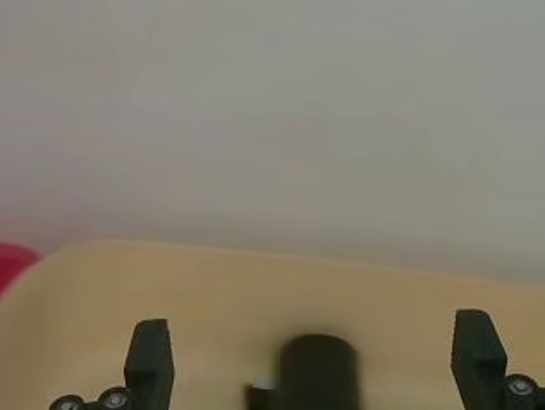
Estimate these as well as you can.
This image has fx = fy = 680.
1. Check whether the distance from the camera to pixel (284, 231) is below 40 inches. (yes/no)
Yes
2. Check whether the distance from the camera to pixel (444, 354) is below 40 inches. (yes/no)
Yes
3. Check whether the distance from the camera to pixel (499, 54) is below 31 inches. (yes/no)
Yes
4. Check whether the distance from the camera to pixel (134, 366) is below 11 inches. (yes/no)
Yes
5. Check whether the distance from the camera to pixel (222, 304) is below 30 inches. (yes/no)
Yes
